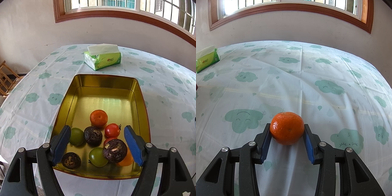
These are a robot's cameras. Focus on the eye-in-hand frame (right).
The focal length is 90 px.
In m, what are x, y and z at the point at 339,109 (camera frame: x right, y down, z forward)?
(0.085, 0.019, 0.155)

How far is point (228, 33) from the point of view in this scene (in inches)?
22.02

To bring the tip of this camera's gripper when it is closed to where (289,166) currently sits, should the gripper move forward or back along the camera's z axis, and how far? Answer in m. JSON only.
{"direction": "back", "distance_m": 0.037}

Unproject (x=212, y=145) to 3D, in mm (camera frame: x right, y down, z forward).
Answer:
(-125, 73, 88)

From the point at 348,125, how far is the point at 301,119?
90 millimetres

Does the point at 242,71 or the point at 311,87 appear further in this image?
the point at 242,71

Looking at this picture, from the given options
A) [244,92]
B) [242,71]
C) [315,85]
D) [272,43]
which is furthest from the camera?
[272,43]

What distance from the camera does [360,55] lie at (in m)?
0.593

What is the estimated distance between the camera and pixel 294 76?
208 mm

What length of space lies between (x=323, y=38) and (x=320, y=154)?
2.438 feet

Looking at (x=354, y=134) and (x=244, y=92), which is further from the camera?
(x=244, y=92)

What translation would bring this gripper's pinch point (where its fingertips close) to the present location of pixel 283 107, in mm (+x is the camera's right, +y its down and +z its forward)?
(-8, -27, 23)

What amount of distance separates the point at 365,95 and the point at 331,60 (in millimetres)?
176

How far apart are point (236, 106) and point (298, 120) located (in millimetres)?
115

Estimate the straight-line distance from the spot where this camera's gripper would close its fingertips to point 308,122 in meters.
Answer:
0.032

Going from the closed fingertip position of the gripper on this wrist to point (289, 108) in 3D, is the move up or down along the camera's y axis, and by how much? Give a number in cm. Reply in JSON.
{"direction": "up", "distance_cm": 2.6}

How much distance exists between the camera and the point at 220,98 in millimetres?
151

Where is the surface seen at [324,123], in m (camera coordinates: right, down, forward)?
(0.047, 0.039, 0.134)

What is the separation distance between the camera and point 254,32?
583 millimetres

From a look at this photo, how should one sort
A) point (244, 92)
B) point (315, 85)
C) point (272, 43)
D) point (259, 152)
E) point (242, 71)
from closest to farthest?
point (259, 152) < point (244, 92) < point (315, 85) < point (242, 71) < point (272, 43)

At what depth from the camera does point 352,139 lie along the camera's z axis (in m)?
0.115

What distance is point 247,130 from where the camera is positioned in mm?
117

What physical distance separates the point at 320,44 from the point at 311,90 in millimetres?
616

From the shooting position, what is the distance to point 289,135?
0.092 meters

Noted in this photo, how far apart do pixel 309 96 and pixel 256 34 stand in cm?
75.7

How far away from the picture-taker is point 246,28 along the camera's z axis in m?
0.546

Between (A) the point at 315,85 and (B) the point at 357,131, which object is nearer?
(B) the point at 357,131
